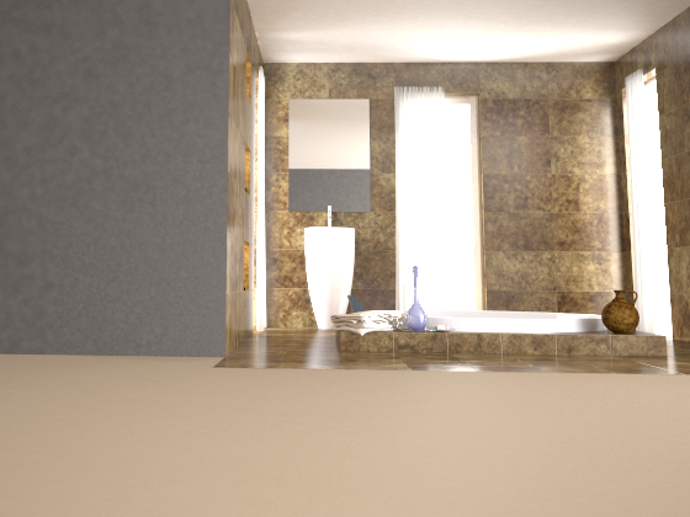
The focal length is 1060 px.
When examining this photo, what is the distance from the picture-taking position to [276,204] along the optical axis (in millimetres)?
10107

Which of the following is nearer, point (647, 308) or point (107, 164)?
point (107, 164)

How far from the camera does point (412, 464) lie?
2786mm

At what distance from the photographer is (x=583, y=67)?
402 inches

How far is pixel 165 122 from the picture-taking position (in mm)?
6277

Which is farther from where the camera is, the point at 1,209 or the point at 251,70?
the point at 251,70

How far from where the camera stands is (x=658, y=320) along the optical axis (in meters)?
9.25

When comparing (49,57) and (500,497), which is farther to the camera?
(49,57)

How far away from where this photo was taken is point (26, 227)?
6.25 meters

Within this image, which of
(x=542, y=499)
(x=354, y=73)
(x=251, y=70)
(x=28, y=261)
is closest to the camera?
(x=542, y=499)

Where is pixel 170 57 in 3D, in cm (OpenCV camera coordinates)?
(-105, -121, 628)

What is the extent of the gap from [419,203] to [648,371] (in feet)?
14.9

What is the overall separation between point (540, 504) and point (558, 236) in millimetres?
8009

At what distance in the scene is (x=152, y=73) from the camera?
247 inches

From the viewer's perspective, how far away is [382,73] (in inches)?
400

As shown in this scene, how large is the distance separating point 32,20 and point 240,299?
94.4 inches

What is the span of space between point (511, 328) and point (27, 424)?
422cm

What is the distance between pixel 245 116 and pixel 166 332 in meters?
2.12

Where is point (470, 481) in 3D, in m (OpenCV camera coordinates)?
(0.28, 0.49, 2.57)

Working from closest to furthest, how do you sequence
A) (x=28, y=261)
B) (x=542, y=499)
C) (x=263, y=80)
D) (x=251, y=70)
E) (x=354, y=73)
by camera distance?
(x=542, y=499) < (x=28, y=261) < (x=251, y=70) < (x=263, y=80) < (x=354, y=73)

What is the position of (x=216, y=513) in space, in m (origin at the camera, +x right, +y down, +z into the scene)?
(-0.25, 0.49, 2.17)

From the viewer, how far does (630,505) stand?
236 centimetres

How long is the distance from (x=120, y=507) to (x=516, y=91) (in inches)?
335
